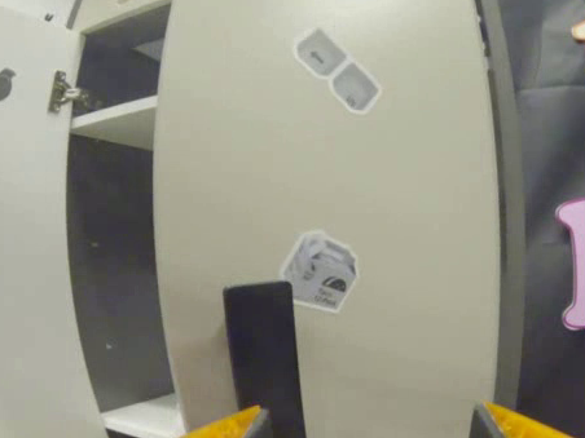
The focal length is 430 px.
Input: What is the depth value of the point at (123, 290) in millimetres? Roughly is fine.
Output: 588mm
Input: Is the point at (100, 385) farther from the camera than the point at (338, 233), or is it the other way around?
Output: The point at (100, 385)
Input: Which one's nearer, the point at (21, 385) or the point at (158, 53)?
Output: The point at (21, 385)
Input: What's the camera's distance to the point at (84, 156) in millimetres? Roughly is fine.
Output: 522mm
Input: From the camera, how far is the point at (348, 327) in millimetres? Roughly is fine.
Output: 305mm
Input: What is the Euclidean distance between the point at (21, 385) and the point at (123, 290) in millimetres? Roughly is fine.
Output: 249mm
